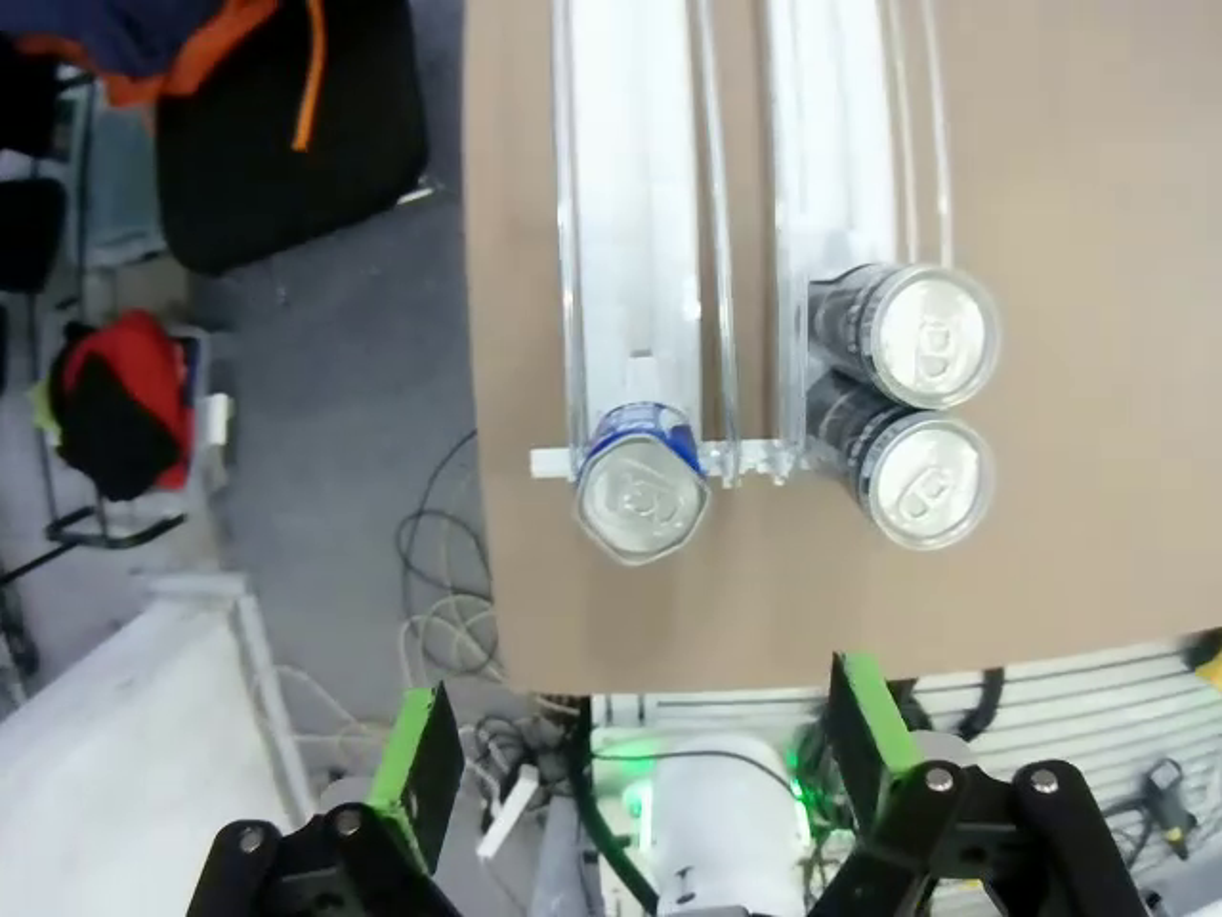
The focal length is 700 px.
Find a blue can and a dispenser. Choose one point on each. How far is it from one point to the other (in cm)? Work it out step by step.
Blue can: pixel (642, 501), depth ≈ 27.3 cm
Dispenser: pixel (629, 232), depth ≈ 37.5 cm
Offset across the image ≈ 14.6 cm
Depth offset = 37.5 − 27.3 = 10.2 cm
Total distance = √(offset across the image² + depth offset²) = √(14.6² + 10.2²) = 17.8 cm
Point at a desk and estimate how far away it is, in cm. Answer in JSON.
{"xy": [1072, 153], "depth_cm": 34.5}
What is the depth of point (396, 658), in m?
1.48
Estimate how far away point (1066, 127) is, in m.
0.34
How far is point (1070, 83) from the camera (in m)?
0.33
